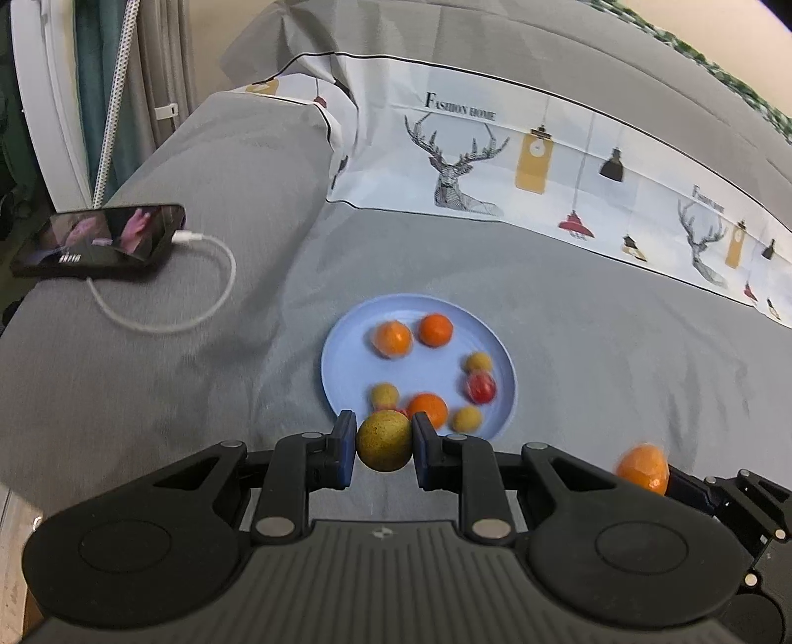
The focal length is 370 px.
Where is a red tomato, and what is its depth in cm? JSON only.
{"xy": [479, 388], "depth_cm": 35.0}
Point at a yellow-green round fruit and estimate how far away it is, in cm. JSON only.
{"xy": [383, 441], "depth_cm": 12.4}
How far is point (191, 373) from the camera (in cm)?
21.0
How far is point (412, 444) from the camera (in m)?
0.124
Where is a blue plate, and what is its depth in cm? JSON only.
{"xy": [353, 367], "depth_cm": 36.6}
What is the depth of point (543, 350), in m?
0.422
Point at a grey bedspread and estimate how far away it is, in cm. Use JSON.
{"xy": [622, 354], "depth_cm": 43.5}
